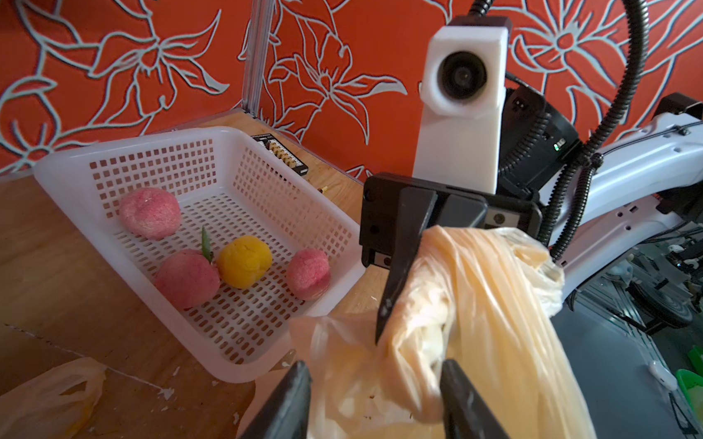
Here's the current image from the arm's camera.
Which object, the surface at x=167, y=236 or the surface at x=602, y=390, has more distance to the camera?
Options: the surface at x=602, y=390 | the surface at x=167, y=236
the surface at x=602, y=390
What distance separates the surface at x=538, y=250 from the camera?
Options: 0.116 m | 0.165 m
0.116 m
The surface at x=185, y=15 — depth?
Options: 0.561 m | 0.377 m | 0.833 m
0.561 m
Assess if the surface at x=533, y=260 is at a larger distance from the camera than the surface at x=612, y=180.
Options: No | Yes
No
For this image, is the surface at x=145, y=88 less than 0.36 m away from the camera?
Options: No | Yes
No
